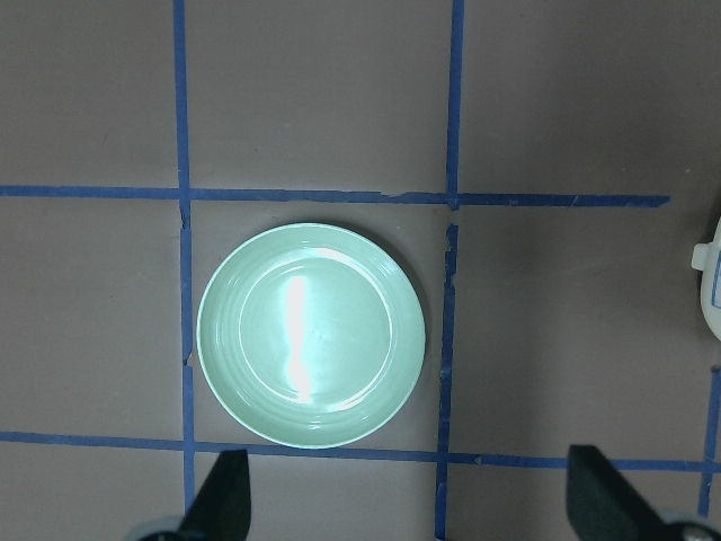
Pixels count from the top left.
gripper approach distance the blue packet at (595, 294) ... Not in frame
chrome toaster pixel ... Not in view
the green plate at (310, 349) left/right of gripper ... Left
